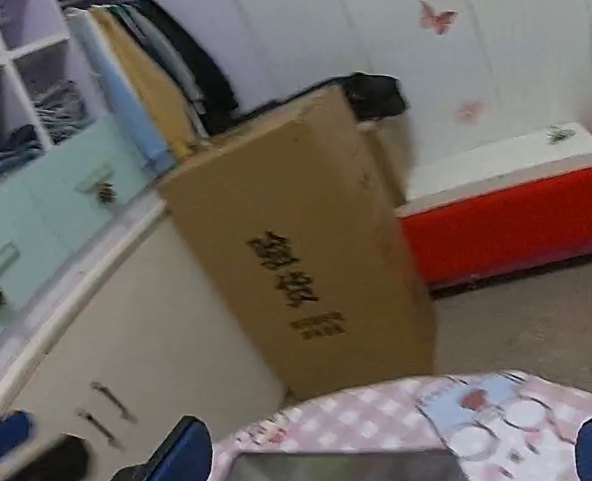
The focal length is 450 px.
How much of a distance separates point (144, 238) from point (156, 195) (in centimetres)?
24.3

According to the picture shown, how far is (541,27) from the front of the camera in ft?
4.002

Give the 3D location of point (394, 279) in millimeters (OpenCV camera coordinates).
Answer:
(250, 98, 1126)

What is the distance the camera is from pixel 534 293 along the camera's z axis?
1290mm

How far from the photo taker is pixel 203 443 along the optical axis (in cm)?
10.4

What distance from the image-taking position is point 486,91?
4.593 feet

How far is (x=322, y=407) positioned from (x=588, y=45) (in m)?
1.492

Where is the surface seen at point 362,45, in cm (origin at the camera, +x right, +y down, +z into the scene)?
(20.0, -67.3, 144.8)

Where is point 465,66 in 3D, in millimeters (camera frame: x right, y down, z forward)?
(543, -607, 1381)

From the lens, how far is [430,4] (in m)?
1.308

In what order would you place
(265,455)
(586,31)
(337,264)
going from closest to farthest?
1. (265,455)
2. (337,264)
3. (586,31)

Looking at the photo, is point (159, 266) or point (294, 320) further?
point (294, 320)

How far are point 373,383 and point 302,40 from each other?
1.161 metres

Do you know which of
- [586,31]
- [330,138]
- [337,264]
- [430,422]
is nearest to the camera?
[430,422]

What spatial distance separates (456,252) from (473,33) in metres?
0.745

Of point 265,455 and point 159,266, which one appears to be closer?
point 265,455

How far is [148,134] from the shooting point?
1.198 m

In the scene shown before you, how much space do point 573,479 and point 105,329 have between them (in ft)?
2.952

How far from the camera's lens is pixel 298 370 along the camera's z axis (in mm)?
1306

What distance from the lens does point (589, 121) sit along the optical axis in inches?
51.79

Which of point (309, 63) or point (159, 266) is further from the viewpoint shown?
point (309, 63)

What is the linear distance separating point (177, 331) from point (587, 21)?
1.557 metres

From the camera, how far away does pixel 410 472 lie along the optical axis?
0.212 metres
